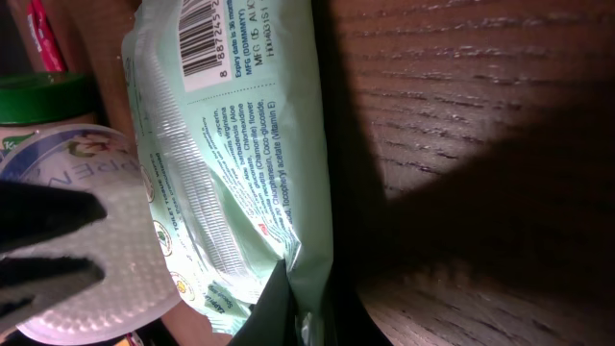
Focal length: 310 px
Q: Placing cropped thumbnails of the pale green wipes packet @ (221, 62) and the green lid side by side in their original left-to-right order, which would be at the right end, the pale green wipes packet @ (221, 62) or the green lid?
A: the pale green wipes packet
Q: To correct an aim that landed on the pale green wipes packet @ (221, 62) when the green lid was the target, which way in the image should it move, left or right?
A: left
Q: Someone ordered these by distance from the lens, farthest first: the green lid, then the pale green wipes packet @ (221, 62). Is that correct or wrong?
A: correct
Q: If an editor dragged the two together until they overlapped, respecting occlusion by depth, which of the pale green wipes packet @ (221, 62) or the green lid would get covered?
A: the green lid
